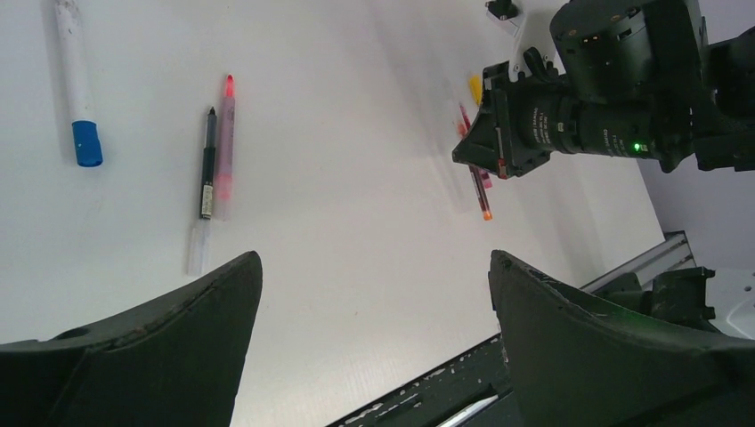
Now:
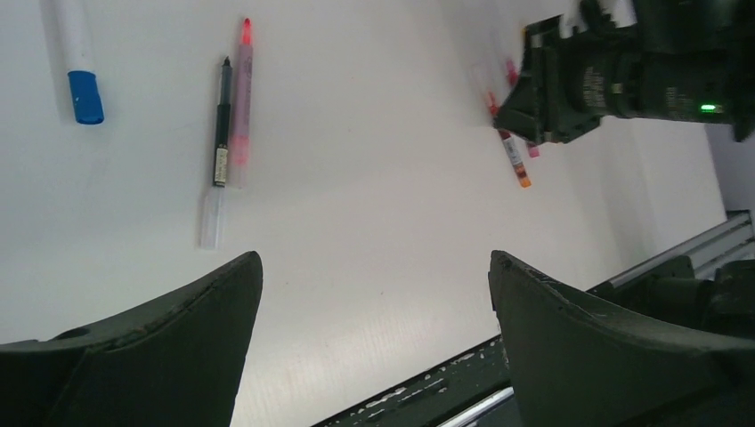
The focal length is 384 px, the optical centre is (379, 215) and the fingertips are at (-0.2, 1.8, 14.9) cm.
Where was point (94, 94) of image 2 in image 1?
[95, 141]
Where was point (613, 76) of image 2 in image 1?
[557, 116]
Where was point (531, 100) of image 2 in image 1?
[491, 135]
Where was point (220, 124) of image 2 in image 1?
[206, 165]
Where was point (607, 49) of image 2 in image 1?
[550, 92]
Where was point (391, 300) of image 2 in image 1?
[365, 321]
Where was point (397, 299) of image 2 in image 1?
[371, 320]
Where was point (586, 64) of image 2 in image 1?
[532, 105]
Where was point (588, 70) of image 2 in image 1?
[534, 110]
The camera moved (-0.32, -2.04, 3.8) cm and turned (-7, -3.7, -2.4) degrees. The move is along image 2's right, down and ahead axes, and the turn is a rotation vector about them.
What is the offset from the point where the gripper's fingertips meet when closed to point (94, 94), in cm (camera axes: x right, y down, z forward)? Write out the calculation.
Match in image 1: (95, 141)
Lens distortion: small
Without the rotation = (95, 141) rotated by (7, 3.7, 2.4) degrees = (127, 84)
Parallax in x = 127 - 94 = 33 px
Pixels from centre = 127 - 379 = -252 px
Depth = (focal length × move right - pixels from centre × move ahead) / parallax = (384 × (-0.32) - (-252) × 3.8) / 33 = (-122.88 - (-957.6)) / 33 = 834.72 / 33 = 25.3 cm
Right of the camera ≈ -19.0 cm
Down from the camera ≈ -8.0 cm
From the fingertips = (right, down, depth) - fingertips = (-19.0, -8.0, 25.3) - (-0.2, 1.8, 14.9) = (-18.8, -9.8, 10.4) cm
Would closing now pinch that exact spot? no
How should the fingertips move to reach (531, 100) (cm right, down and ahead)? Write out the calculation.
Match in image 1: (491, 135)
Lens distortion: too large to triangulate
Estimated depth ≈ 34.3 cm
Right of the camera = (x - centre x) × depth / focal length = (531 - 379) × 34.3 / 384 = 13.6 cm
Down from the camera = (y - centre y) × depth / focal length = (100 - 215) × 34.3 / 384 = -10.3 cm
From the fingertips = (right, down, depth) - fingertips = (13.6, -10.3, 34.3) - (-0.2, 1.8, 14.9) = (13.8, -12.1, 19.4) cm
Would closing now pinch that exact spot? no
